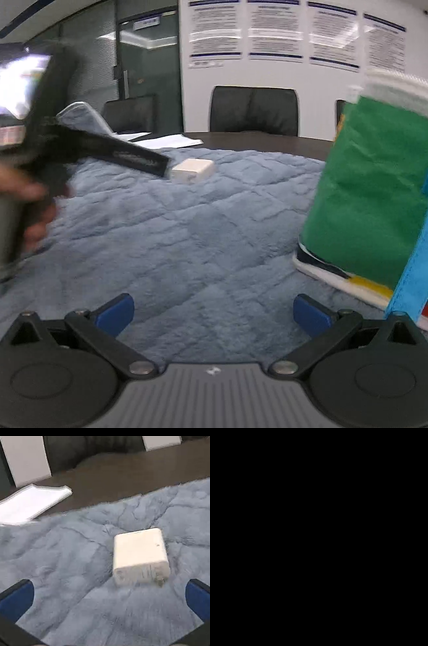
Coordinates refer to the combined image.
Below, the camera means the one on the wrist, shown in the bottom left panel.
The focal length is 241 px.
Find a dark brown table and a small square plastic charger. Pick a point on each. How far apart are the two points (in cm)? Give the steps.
Dark brown table: at (144, 473), depth ≈ 51.9 cm
Small square plastic charger: at (140, 556), depth ≈ 21.3 cm
Offset in the image plane ≈ 14.7 cm
Depth offset = 51.9 − 21.3 = 30.6 cm
Total distance = √(offset in the image plane² + depth offset²) = √(14.7² + 30.6²) = 33.9 cm
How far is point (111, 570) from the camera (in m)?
0.224
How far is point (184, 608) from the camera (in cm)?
16.4
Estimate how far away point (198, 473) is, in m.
0.449
